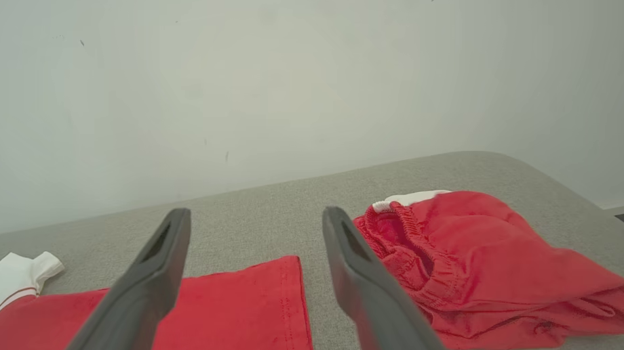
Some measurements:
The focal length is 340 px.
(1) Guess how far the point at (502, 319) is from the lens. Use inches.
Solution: 9.4 inches.
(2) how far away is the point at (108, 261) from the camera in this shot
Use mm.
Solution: 354 millimetres.
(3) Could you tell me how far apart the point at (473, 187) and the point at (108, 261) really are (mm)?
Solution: 446 millimetres.
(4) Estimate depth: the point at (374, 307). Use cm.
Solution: 7.4 centimetres.
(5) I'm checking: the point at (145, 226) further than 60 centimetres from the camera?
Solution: No.
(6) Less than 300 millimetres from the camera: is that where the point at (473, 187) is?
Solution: No.
